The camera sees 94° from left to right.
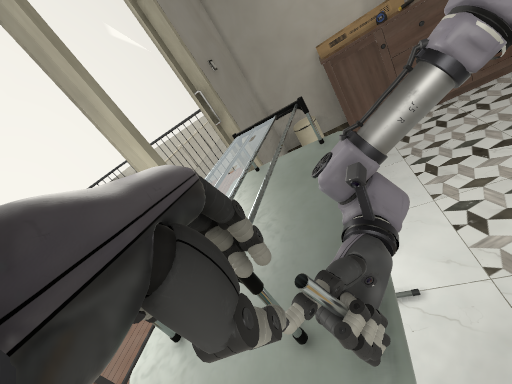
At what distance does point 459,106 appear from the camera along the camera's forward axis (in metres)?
1.840

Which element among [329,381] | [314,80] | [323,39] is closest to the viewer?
[329,381]

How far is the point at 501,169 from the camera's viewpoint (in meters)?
1.229

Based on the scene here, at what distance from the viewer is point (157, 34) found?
1.609 metres

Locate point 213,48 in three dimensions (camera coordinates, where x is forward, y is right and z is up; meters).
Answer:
(2.078, -0.367, 1.240)

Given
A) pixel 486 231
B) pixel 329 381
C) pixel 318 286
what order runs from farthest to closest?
pixel 486 231 → pixel 329 381 → pixel 318 286

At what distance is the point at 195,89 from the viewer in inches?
69.76

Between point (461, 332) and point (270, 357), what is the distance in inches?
34.78

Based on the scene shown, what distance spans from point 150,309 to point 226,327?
0.027 m

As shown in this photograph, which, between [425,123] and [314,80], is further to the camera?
[314,80]

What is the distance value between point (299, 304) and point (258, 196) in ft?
0.642

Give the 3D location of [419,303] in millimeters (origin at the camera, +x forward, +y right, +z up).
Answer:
(966, 657, -448)

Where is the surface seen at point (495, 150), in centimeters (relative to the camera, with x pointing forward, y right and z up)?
(134.1, 133.5, 23.1)

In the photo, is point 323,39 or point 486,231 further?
point 323,39

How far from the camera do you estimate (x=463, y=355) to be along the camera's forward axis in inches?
30.83

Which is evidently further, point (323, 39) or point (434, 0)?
point (323, 39)

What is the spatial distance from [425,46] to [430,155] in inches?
64.83

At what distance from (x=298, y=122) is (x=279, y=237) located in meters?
2.131

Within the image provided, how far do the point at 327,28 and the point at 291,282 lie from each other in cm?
247.2

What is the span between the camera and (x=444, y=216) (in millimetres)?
1201

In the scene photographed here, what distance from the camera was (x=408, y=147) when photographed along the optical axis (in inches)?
70.60

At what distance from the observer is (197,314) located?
0.076 m

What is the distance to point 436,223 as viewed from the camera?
1.195 meters
